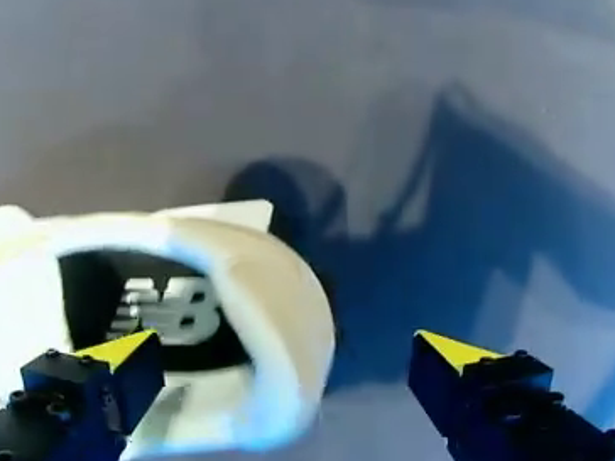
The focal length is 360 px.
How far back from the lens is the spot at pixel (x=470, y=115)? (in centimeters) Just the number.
20.9
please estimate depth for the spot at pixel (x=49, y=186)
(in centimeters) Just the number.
16.4
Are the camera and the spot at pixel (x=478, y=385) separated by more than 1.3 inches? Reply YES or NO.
YES
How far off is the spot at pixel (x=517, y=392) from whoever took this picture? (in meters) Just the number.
0.070
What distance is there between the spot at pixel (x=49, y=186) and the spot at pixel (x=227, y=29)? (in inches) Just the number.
5.5
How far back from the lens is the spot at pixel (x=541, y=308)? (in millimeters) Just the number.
227
